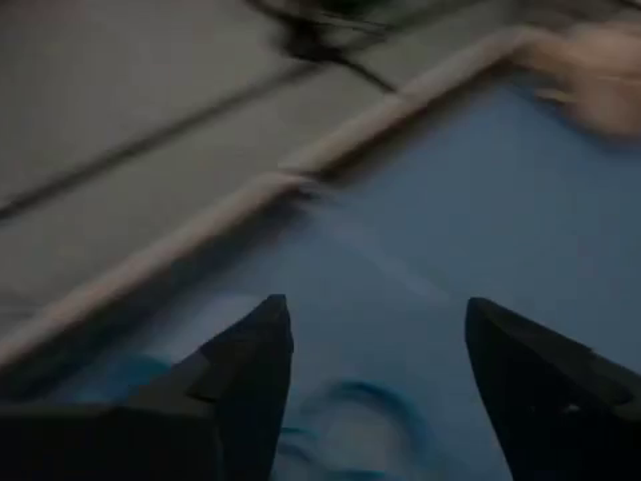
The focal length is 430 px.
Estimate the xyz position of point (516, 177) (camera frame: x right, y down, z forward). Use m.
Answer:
(0.166, -0.054, 0.356)

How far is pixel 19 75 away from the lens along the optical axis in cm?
170.0

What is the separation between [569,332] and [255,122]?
1.530 m

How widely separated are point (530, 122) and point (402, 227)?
20.0 centimetres

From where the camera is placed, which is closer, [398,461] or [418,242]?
[398,461]

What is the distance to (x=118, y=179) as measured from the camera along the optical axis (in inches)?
56.53

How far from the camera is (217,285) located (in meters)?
0.272

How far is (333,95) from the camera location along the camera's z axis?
1793 millimetres

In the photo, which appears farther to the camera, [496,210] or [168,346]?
[496,210]

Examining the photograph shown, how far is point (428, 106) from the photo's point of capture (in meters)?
0.388

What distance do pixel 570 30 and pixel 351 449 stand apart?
1.522ft

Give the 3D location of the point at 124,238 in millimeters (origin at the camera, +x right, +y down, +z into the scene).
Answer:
(-574, -6, 1304)

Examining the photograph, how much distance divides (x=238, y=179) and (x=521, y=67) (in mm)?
1153

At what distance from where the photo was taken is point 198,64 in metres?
1.840

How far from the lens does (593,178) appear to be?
1.193 feet

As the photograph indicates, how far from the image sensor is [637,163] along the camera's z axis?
1.252 ft

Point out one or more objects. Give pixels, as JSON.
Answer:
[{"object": "teal band", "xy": [357, 414]}]

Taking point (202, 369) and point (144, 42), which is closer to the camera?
point (202, 369)
